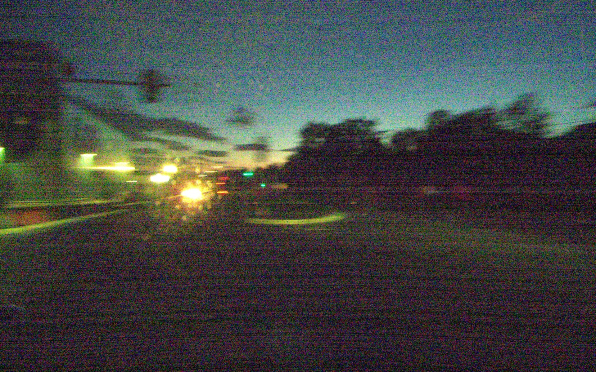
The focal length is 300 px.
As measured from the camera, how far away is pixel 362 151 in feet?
146

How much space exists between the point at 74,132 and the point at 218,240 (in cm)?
3983

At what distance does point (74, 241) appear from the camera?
879 cm

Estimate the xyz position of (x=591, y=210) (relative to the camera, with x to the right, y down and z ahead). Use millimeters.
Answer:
(14784, 926, 15349)

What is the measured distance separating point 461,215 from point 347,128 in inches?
1116

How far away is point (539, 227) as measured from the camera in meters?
12.4

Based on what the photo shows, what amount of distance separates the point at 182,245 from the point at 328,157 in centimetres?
4657

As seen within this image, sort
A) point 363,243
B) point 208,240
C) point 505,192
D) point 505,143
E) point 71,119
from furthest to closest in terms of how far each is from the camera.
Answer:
point 71,119
point 505,143
point 505,192
point 208,240
point 363,243

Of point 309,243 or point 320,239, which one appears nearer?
point 309,243

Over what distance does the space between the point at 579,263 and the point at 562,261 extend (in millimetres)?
260

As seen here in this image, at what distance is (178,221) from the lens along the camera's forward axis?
13.4 m

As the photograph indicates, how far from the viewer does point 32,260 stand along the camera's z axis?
6554 mm

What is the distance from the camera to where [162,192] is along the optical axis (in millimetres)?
62873

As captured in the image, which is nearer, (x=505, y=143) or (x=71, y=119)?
(x=505, y=143)

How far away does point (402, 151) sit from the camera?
206 feet

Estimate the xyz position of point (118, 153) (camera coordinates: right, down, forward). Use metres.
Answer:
(-33.98, -6.94, 57.42)

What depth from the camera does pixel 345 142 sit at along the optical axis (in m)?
43.2

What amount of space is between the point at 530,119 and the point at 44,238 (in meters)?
29.3

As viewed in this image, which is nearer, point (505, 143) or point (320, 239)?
point (320, 239)

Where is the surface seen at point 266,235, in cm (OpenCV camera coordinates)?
(-95, 126, 912)

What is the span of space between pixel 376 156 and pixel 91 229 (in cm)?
3828

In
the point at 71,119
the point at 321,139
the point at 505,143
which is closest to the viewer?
the point at 505,143

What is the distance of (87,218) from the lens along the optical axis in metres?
15.2
